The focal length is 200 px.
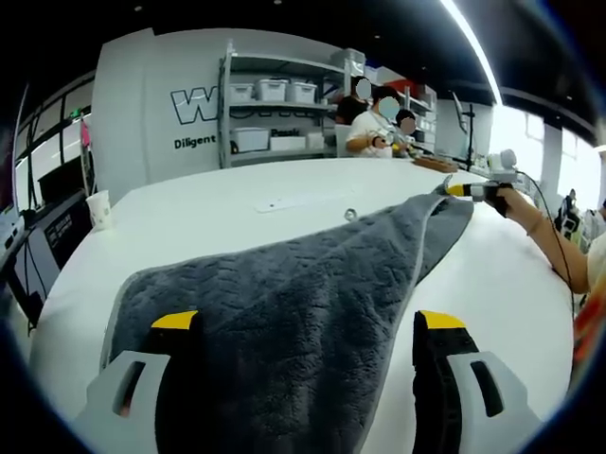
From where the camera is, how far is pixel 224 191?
51.4 centimetres

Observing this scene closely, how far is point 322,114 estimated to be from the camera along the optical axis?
2.74m

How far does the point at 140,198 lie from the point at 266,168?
20.63 inches

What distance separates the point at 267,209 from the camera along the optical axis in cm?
38.5

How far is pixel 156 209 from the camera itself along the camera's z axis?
400mm

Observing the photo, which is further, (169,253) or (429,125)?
(429,125)

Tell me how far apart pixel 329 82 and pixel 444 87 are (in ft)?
12.94

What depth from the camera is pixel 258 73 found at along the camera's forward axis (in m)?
2.02

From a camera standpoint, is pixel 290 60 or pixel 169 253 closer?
pixel 169 253

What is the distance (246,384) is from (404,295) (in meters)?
0.15

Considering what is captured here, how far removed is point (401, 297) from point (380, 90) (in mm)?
1781

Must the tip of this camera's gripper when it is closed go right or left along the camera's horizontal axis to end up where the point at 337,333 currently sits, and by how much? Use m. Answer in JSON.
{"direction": "right", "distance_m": 0.025}

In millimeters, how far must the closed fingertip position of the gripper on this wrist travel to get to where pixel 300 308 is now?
23

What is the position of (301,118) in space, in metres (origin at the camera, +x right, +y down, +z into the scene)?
(-0.082, -1.595, 2.657)

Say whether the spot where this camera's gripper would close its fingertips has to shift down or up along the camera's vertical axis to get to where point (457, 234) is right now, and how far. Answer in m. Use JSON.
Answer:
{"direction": "up", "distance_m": 0.038}

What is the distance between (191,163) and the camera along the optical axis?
6.851ft

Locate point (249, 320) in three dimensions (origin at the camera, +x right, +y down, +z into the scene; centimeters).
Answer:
(-4.3, 6.9, 13.4)

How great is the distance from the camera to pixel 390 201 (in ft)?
1.46

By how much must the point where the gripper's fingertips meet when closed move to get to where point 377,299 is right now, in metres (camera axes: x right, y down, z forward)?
(0.065, 0.014, 0.038)

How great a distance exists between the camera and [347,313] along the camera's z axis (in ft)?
0.49

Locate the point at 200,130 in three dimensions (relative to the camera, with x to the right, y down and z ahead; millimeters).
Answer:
(-1303, -1182, 1993)

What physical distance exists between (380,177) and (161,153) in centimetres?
238.1

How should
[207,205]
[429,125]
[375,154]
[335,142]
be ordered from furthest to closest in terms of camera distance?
1. [429,125]
2. [335,142]
3. [375,154]
4. [207,205]

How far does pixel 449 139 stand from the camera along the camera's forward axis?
428.4 centimetres

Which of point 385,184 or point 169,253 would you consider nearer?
point 169,253

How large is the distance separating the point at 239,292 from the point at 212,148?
2.52 m

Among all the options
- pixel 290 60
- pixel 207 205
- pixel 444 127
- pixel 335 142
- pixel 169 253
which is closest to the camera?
pixel 169 253
